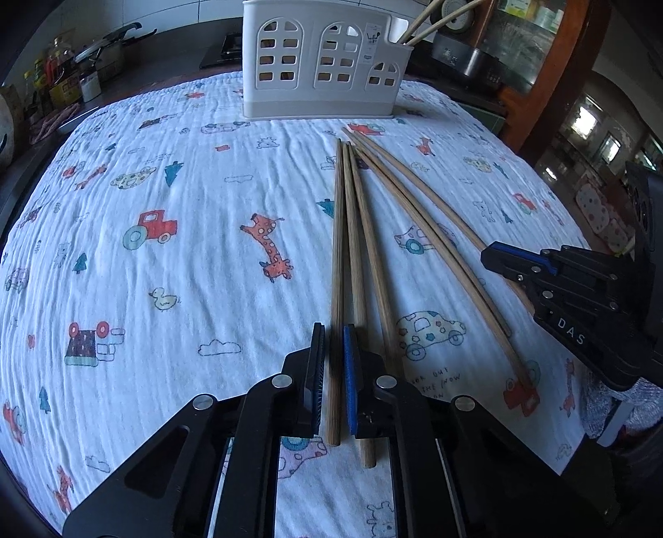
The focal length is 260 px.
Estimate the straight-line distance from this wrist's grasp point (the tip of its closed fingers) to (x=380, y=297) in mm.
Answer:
33

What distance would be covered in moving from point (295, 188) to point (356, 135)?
107 mm

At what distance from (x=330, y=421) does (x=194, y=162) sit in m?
0.215

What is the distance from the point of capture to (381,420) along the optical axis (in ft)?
0.211

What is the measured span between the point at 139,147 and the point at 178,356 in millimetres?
237

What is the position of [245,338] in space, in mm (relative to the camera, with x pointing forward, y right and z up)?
(118, -44, -35)

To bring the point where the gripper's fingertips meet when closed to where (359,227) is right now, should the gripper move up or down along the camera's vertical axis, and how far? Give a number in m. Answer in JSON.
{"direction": "up", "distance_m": 0.061}

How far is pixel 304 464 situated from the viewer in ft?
0.295

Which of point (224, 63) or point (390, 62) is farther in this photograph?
point (224, 63)

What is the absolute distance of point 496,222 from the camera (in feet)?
0.667

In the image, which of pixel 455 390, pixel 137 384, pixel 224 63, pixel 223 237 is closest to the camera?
pixel 137 384

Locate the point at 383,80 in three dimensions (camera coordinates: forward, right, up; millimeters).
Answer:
(236, 57, 217)

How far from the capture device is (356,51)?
0.194 metres

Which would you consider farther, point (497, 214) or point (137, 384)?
point (497, 214)

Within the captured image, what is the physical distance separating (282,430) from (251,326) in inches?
2.67

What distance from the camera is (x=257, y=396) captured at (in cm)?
6.6

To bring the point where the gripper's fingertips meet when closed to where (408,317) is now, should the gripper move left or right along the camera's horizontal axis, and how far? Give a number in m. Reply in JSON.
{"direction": "right", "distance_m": 0.042}

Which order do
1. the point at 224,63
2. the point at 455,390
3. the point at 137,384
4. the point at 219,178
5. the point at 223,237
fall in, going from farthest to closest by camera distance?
the point at 224,63 > the point at 219,178 > the point at 223,237 > the point at 455,390 > the point at 137,384

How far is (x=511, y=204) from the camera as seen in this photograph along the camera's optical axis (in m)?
0.231

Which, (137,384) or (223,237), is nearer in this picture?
(137,384)

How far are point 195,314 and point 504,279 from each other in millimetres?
211

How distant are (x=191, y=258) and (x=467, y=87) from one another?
3.505 feet

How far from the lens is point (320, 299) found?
0.449 feet

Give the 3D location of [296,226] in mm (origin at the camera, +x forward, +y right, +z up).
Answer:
(161, -24, 26)

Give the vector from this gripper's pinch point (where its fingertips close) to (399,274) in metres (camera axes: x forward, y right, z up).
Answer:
(0.021, 0.039, 0.030)

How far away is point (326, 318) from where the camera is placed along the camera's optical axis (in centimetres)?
13.2

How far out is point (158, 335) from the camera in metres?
0.108
